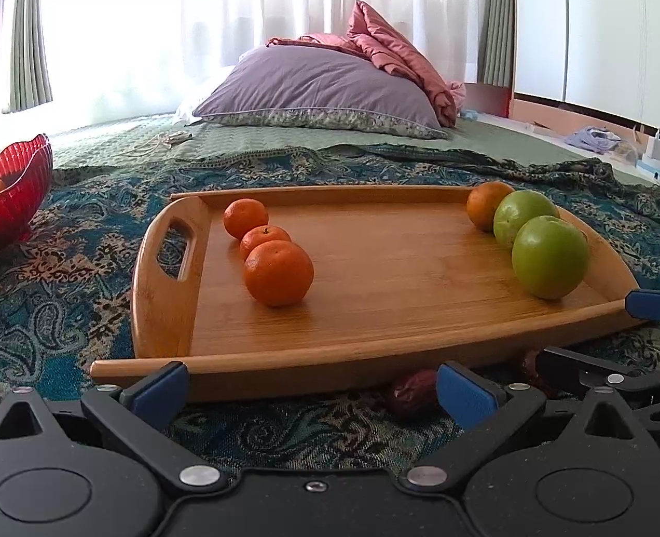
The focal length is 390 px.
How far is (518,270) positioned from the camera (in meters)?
0.24

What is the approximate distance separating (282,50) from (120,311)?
1.05 m

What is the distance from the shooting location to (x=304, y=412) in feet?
0.54

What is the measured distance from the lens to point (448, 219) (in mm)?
366

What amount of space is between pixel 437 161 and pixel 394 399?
0.51 m

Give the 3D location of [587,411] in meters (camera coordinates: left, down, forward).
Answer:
(-0.062, 0.034, 0.073)

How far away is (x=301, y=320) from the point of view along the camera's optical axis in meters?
0.22

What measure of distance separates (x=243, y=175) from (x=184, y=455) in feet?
1.52

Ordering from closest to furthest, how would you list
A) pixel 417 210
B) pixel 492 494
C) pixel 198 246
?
pixel 492 494 → pixel 198 246 → pixel 417 210

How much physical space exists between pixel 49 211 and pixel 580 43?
1686 millimetres

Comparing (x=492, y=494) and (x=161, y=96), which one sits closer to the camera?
(x=492, y=494)

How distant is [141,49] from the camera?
52.17 inches

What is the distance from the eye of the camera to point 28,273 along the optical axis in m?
0.26

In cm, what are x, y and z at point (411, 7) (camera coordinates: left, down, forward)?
(-39.2, -121.4, 147.8)

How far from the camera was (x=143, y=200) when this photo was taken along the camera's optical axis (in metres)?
0.40

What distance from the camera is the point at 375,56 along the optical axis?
1.02m

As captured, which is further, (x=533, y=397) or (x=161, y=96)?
(x=161, y=96)

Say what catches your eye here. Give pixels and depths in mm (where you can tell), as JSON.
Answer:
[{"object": "pink quilt", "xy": [396, 47], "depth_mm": 1070}, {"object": "wooden tray", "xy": [370, 327], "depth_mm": 217}, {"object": "purple pillow", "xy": [323, 85], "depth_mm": 943}, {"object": "red glass bowl", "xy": [14, 202]}, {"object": "orange", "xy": [487, 203], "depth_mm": 327}]
